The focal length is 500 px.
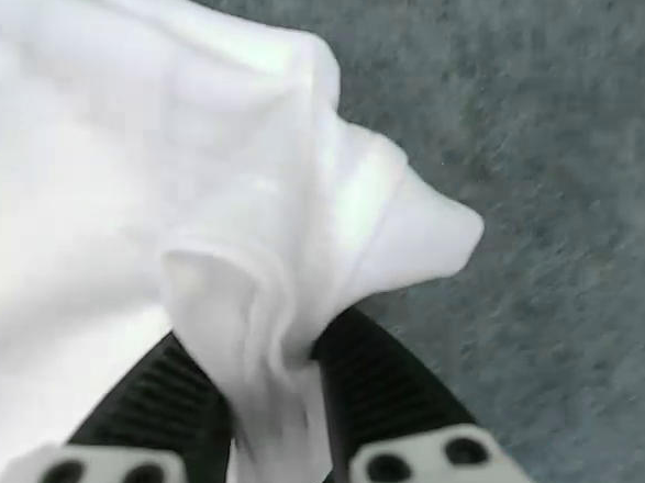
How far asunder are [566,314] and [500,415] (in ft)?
0.153

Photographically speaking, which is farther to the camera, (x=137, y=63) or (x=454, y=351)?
(x=454, y=351)

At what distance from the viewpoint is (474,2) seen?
0.137m

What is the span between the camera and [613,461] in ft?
0.746

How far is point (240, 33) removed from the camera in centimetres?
12.2

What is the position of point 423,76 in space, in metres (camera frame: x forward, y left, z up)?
(0.141, -0.029, 0.047)

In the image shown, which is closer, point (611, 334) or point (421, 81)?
point (421, 81)

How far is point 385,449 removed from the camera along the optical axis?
0.251ft

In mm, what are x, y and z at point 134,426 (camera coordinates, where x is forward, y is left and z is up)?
(84, 31, -31)

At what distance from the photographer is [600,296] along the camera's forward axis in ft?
0.622

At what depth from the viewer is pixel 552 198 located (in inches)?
6.61

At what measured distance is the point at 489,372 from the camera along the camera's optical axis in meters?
0.188

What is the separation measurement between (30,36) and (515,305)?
16.7 centimetres

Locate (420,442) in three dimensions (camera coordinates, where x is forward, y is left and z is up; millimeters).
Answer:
(78, -15, -31)

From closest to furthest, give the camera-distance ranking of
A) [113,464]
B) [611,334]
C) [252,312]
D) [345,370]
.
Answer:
1. [113,464]
2. [345,370]
3. [252,312]
4. [611,334]

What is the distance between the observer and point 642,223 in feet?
0.597

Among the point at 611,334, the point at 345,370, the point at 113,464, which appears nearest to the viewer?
the point at 113,464

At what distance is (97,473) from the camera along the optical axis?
0.071 meters

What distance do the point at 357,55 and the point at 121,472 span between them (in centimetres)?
11.1

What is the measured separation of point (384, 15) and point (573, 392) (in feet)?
0.534

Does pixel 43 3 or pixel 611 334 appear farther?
pixel 611 334

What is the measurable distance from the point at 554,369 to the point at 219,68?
164 mm

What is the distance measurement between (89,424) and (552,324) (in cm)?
16.2
